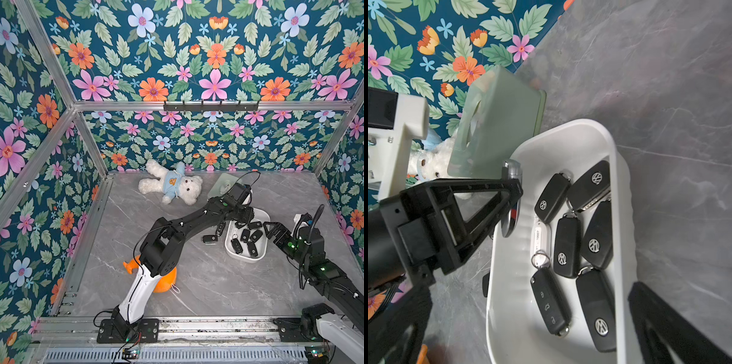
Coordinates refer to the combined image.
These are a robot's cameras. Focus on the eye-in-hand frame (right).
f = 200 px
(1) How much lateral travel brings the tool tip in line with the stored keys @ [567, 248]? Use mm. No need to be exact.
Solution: right 50 mm
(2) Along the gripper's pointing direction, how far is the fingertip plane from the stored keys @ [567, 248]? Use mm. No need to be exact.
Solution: 114 mm
